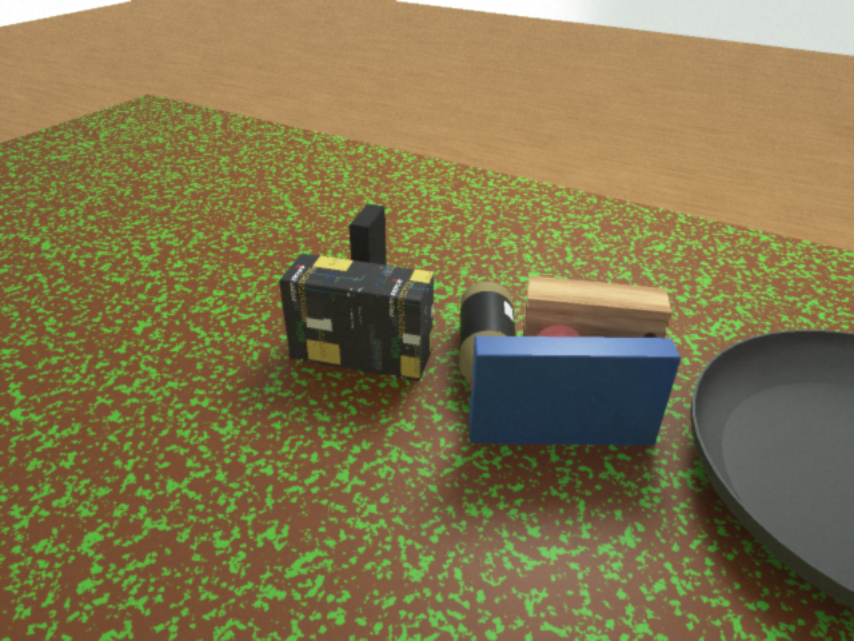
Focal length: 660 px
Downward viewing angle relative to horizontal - 35°
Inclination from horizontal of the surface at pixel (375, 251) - 90°
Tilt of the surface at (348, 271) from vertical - 90°
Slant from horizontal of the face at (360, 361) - 90°
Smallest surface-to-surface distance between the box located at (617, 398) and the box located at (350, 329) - 6.0 cm
